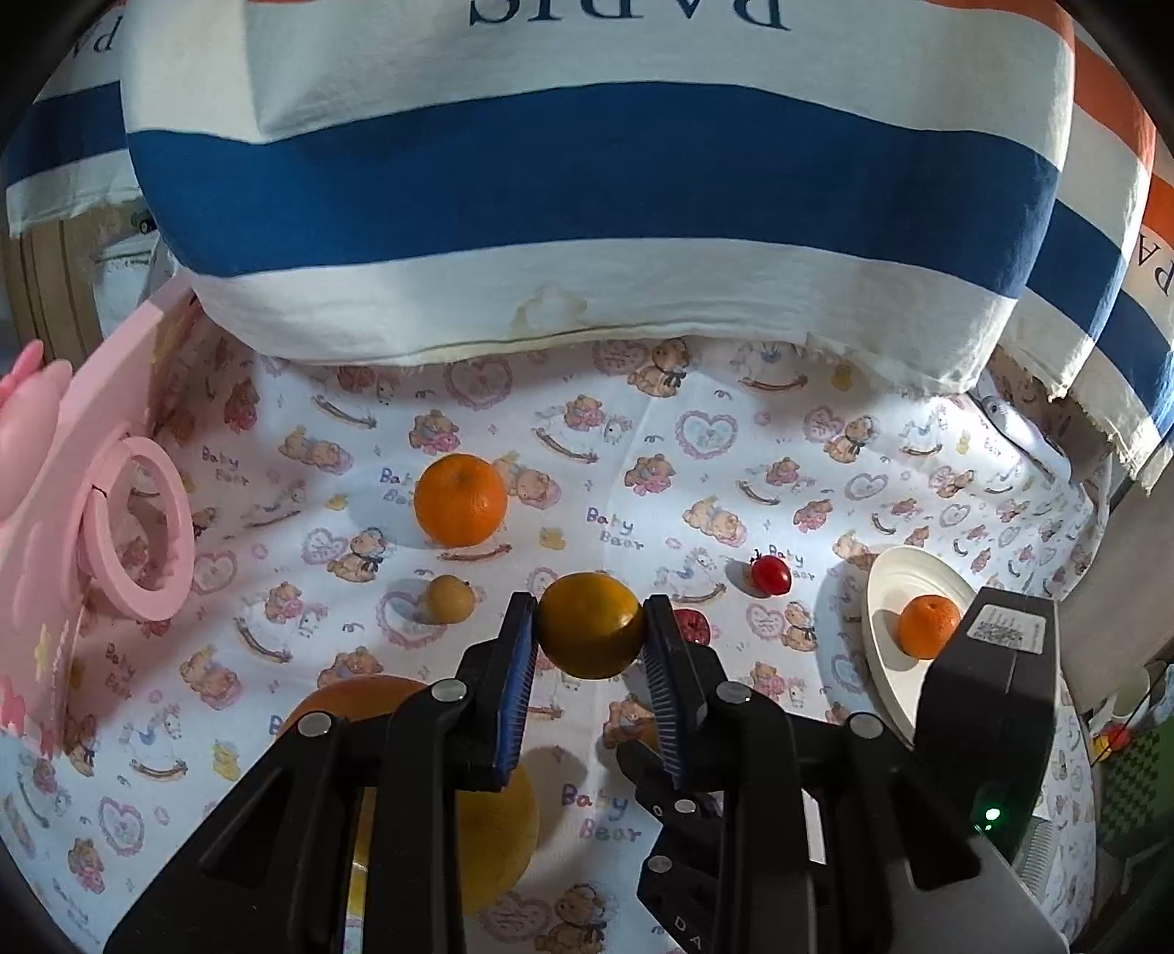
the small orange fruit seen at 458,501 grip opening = 4.9cm
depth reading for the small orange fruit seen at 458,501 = 21.8cm
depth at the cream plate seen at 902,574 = 29.5cm
